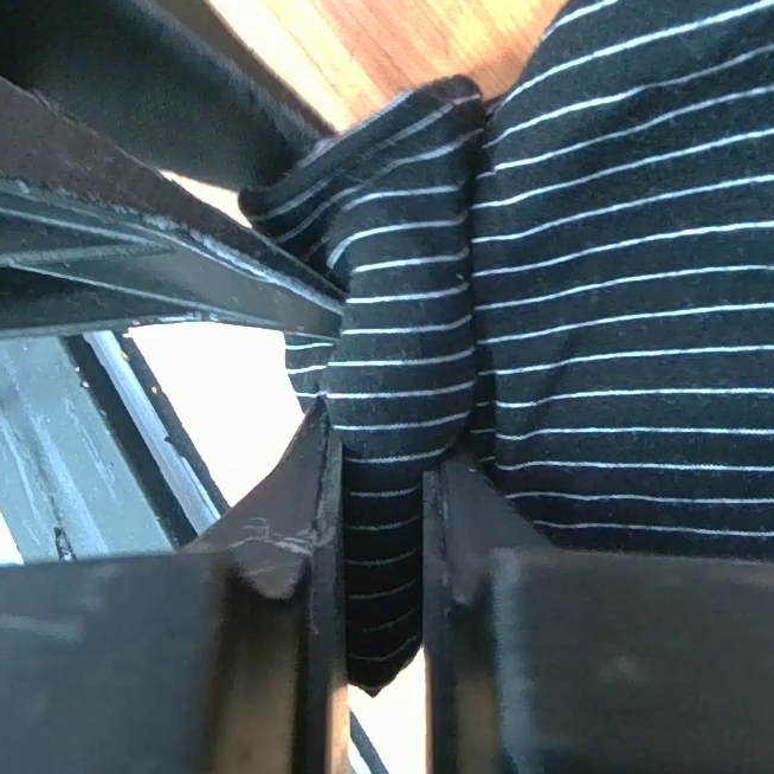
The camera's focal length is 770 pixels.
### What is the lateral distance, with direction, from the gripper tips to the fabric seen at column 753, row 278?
right: 49 mm

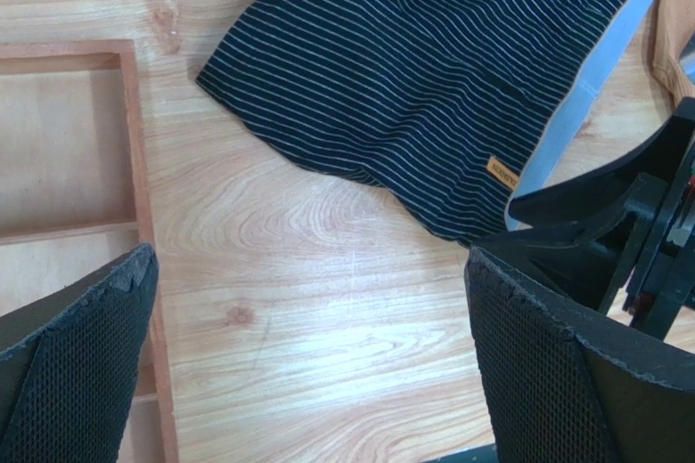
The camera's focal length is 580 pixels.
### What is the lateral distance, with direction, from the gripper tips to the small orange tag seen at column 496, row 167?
right: 117 mm

